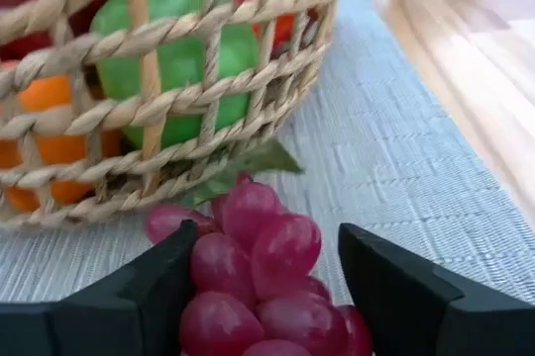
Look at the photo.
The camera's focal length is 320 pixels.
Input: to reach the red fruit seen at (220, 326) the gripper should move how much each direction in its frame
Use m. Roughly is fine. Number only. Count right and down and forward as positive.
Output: [-0.02, 0.00, -0.04]
